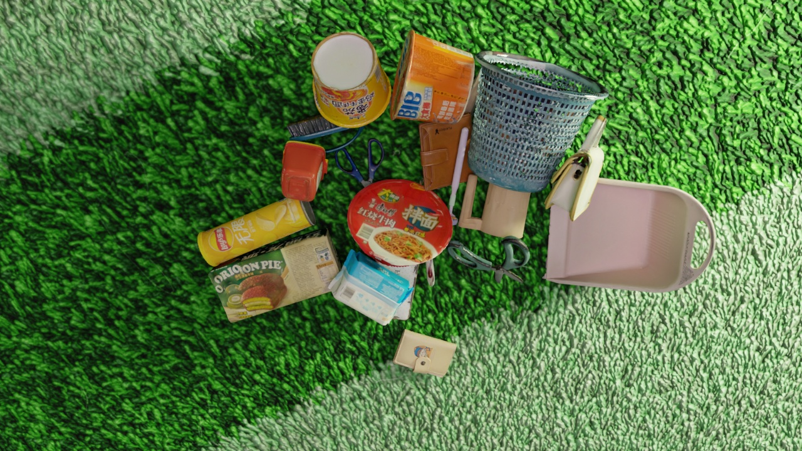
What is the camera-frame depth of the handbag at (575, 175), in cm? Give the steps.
Edges: (606, 119), (570, 219)
Real size across the line of sight ≈ 18.6 cm
Size in the image = √((606 − 570)² + (219 − 119)²) = 106 px
Focal length ≈ 570 px
Distance from the camera = focal length × real size / size in the image = 570 × 18.6 / 106 = 100.0 cm
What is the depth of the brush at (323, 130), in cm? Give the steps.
Edges: (288, 124), (352, 142)
Real size across the line of sight ≈ 12.1 cm
Size in the image = √((352 − 288)² + (142 − 124)²) = 66 px
Distance from the camera = focal length × real size / size in the image = 570 × 12.1 / 66 = 104.5 cm
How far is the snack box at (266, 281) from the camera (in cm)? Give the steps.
Edges: (217, 293), (336, 254)
Real size across the line of sight ≈ 24.5 cm
Size in the image = √((336 − 217)² + (293 − 254)²) = 125 px
Distance from the camera = focal length × real size / size in the image = 570 × 24.5 / 125 = 111.7 cm
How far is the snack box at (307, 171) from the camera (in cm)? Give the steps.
Edges: (304, 142), (304, 201)
Real size across the line of sight ≈ 10.7 cm
Size in the image = 201 − 142 = 59 px
Distance from the camera = focal length × real size / size in the image = 570 × 10.7 / 59 = 103.4 cm
